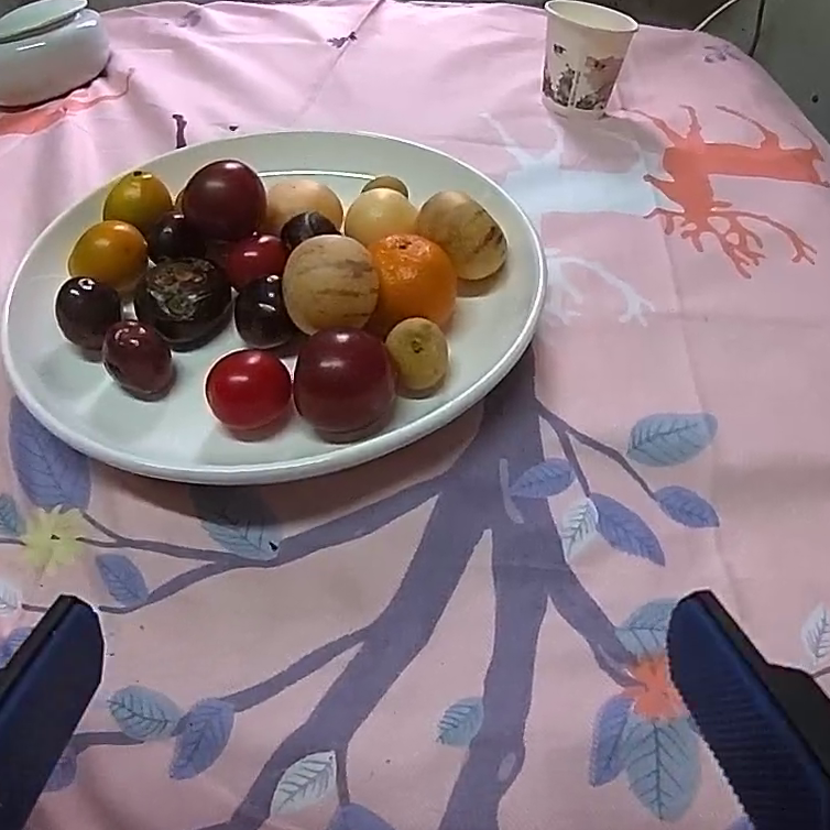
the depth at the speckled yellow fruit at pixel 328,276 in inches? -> 10.1
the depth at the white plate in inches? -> 10.4
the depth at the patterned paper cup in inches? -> 16.8
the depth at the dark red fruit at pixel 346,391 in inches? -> 9.7
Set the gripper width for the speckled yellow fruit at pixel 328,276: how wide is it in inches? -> 1.5
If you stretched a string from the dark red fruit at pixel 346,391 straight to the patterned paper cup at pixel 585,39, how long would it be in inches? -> 14.0
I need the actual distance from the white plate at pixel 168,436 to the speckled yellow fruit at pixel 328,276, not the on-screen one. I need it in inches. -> 3.6
